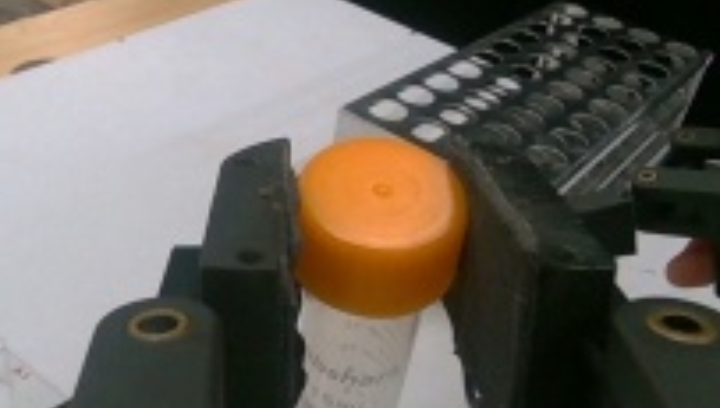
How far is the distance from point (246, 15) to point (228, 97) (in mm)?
133

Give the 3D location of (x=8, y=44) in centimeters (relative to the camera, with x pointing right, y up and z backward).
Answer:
(-25.7, 11.7, -54.0)

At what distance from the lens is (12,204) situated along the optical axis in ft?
1.220

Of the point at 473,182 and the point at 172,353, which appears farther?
the point at 473,182

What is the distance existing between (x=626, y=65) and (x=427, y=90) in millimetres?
134

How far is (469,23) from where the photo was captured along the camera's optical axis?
1.237 meters

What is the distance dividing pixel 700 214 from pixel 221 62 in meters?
0.369

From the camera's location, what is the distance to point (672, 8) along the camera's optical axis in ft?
3.281

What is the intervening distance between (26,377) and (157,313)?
16.2 cm

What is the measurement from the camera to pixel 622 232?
0.797 feet

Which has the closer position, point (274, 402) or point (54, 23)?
point (274, 402)

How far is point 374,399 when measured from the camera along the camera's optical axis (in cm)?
11.7

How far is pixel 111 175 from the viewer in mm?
406

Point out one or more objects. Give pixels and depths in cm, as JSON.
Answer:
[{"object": "orange-capped centrifuge tube", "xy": [356, 303], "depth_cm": 9.7}]

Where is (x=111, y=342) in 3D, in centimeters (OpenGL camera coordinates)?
(-2.2, -1.2, -6.8)

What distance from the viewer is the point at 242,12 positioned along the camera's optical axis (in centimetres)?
60.4

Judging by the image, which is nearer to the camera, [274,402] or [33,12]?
[274,402]

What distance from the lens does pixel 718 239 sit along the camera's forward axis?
0.789 feet
